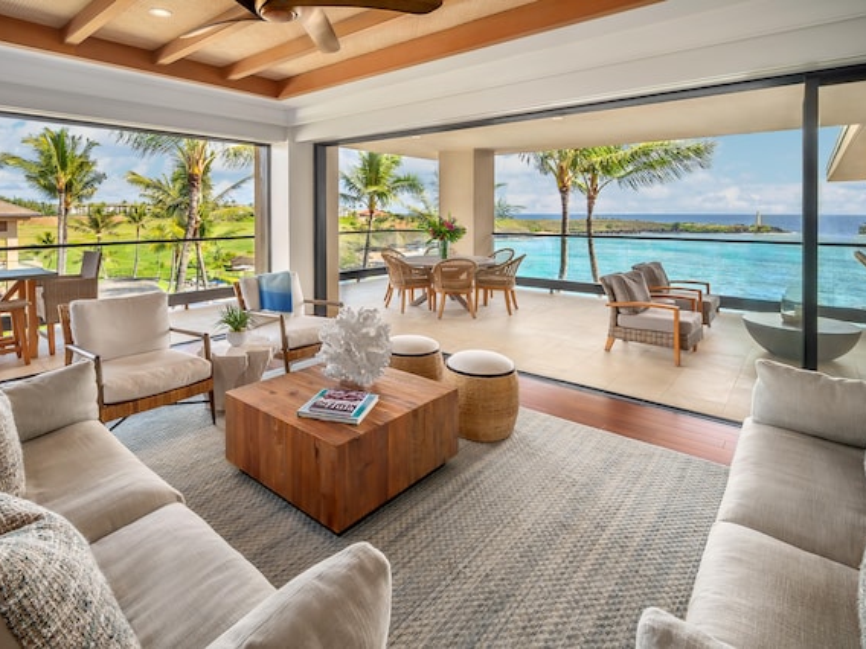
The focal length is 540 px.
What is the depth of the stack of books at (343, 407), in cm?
257.9
